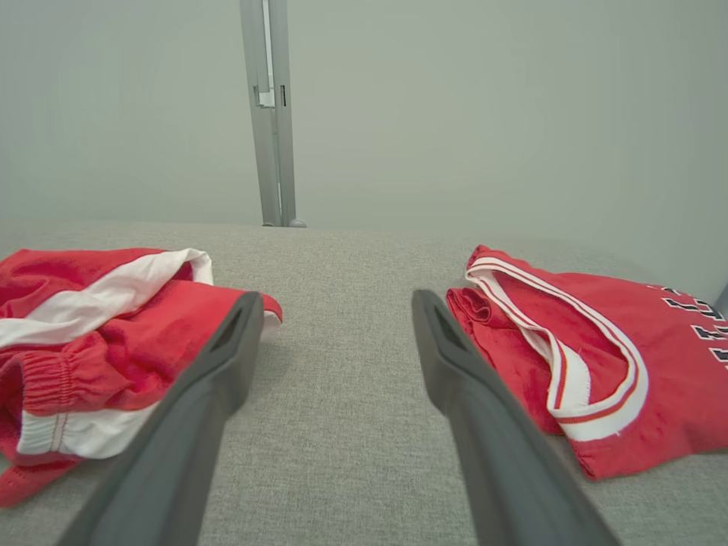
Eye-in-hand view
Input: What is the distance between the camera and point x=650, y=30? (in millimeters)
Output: 568 millimeters
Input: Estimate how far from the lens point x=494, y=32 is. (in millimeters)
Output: 568 millimeters
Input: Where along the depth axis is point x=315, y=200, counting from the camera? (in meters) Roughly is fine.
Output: 0.71 meters
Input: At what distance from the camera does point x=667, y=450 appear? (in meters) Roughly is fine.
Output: 0.22 meters
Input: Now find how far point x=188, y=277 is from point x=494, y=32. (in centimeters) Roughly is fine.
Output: 57 centimeters
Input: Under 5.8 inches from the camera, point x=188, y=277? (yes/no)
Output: no
